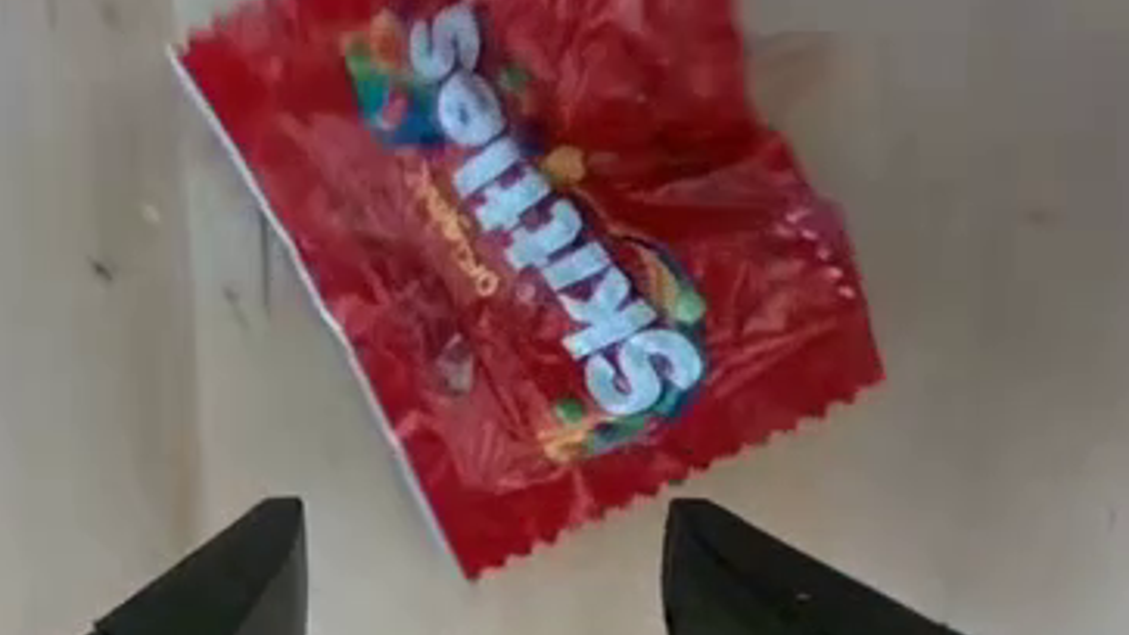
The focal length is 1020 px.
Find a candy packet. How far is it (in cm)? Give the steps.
Position in the image: (533, 213)
Edge pixels: (321, 304), (748, 101)
Apparent size = √((748 − 321)² + (304 − 101)²) = 473 px
True size ≈ 6.2 cm
Depth = focal length × true size / apparent size = 1020 × 6.2 / 473 = 13.4 cm
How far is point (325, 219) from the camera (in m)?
0.135
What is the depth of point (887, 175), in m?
0.134
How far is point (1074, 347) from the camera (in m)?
0.135
